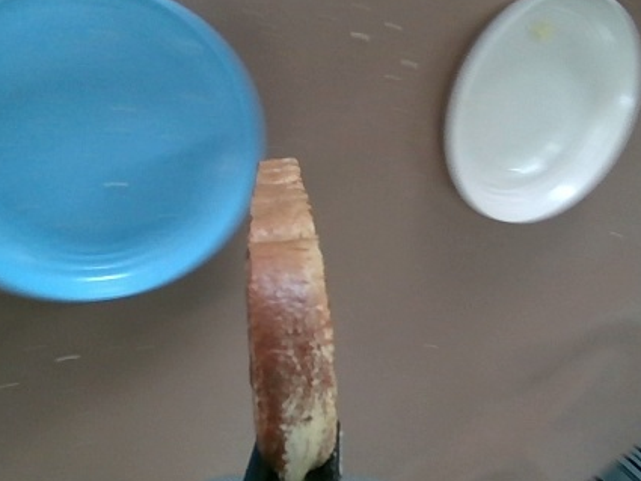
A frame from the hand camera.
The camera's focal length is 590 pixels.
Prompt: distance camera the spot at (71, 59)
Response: approx. 33.6 centimeters

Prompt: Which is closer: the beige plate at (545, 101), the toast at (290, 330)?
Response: the toast

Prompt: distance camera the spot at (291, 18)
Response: approx. 38.5 centimeters

